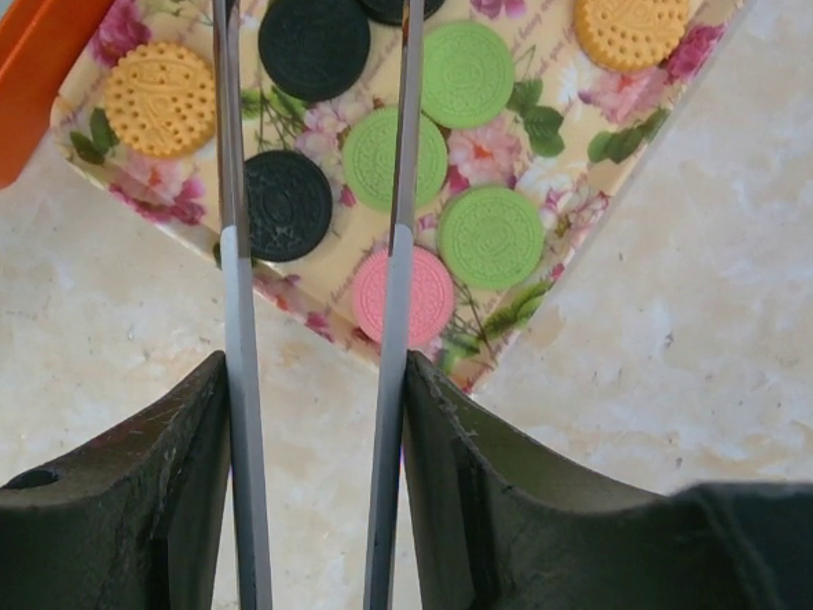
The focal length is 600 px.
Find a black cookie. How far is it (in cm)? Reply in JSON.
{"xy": [312, 30], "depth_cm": 24.1}
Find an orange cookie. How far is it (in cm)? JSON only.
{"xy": [633, 0], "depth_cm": 24.4}
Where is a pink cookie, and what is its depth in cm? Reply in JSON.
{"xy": [431, 299], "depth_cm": 25.4}
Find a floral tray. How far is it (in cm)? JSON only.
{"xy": [556, 149], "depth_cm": 25.9}
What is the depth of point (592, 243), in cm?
26.5
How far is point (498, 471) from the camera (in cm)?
7.7
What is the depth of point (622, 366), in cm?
26.8
